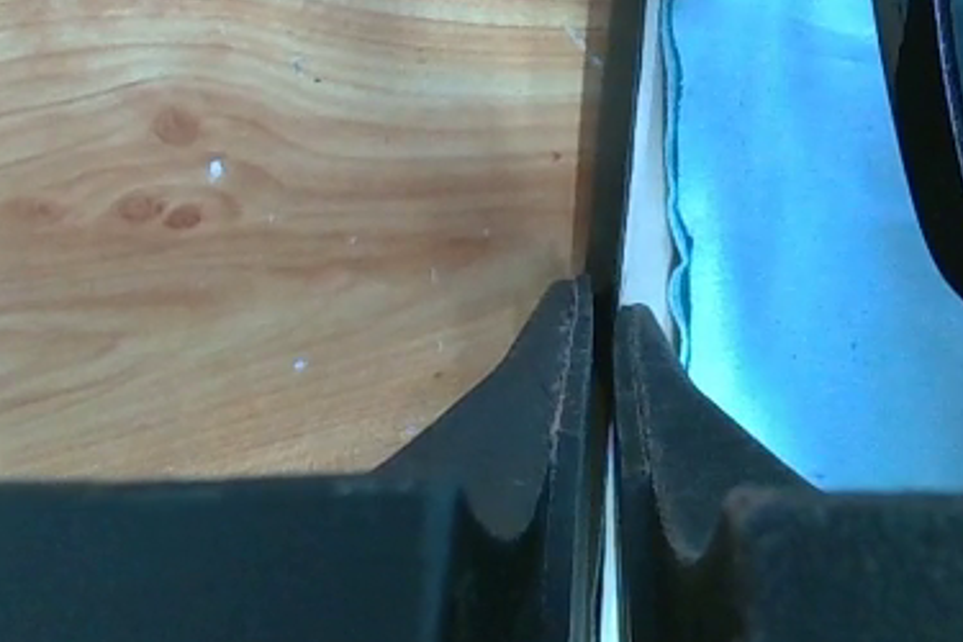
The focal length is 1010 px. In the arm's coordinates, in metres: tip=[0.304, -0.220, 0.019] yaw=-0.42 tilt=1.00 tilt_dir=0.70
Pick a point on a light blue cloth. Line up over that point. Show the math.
Light blue cloth: pixel (823, 327)
Spot straight below the gripper: (601, 321)
Gap right in the picture ≈ 0.047 m
Gap up in the picture ≈ -0.004 m
Picture right, in the arm's axes = (cos(yaw), sin(yaw)) = (cos(-0.42), sin(-0.42)) = (0.913, -0.408)
Picture up, in the arm's axes = (-sin(yaw), cos(yaw)) = (0.408, 0.913)
Move = gap right × picture right + gap up × picture up = 0.047 × (0.913, -0.408) + (-0.004) × (0.408, 0.913) = (0.041, -0.023) m
Target = tip + move = (0.304, -0.220) + (0.041, -0.023) = (0.345, -0.243) m
Distance to move = √(0.041² + (-0.023)²) = 0.047 m
Lined up before the move (within 0.02 m)? 0.047 ≥ 0.02, so no
